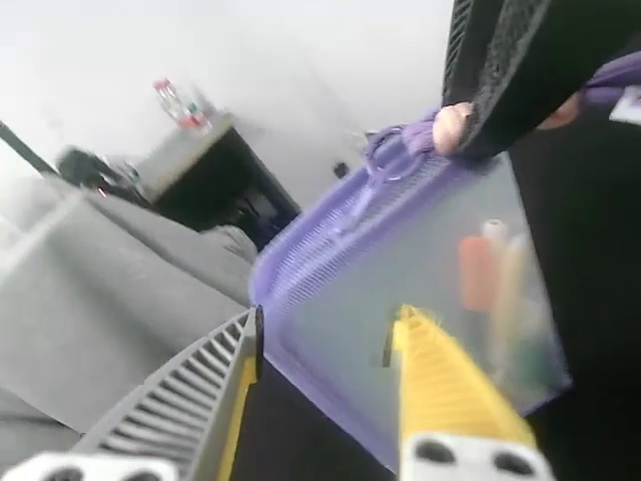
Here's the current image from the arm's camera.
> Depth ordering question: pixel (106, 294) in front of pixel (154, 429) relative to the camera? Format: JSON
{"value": false}
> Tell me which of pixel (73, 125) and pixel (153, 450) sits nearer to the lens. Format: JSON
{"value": "pixel (153, 450)"}
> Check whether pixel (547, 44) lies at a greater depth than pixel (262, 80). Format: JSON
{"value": false}
